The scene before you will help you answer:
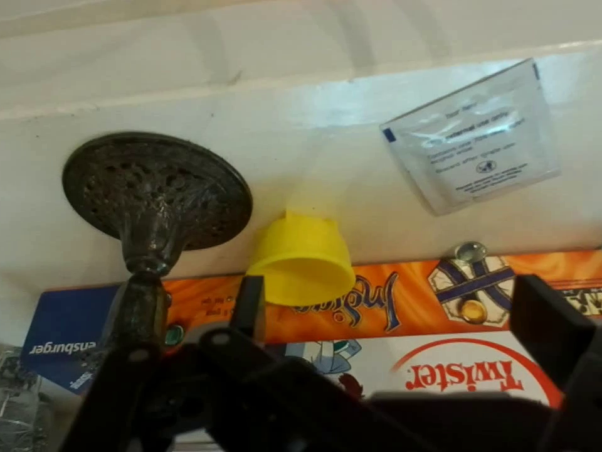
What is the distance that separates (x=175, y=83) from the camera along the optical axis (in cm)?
18.1

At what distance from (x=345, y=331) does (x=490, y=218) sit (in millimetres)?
104

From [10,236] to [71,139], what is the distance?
0.10m

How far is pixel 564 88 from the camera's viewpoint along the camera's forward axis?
18.3cm

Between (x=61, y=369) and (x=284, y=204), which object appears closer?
(x=284, y=204)

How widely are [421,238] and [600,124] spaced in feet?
0.34

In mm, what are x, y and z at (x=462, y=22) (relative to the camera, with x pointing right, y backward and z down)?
(61, -173, -76)

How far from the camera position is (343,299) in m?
0.28

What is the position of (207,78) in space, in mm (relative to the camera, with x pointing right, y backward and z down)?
(-36, -180, -58)

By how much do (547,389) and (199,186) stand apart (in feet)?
0.65

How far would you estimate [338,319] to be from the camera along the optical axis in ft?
0.89

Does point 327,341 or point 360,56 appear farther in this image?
point 327,341

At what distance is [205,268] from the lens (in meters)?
0.29

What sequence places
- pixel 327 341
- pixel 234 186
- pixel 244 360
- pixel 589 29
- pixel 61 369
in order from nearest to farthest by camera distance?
pixel 244 360
pixel 589 29
pixel 234 186
pixel 327 341
pixel 61 369

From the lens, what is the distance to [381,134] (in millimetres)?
200

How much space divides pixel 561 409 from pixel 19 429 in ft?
1.46

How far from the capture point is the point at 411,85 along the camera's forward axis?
0.18m

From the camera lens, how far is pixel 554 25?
17.2 cm

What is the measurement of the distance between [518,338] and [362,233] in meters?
0.12

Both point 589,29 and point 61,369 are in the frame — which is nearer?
point 589,29

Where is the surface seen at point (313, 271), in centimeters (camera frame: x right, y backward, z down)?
(0.7, -25.6, 2.5)

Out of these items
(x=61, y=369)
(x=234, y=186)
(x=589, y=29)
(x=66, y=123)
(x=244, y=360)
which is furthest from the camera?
(x=61, y=369)

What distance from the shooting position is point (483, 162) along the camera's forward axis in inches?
8.34
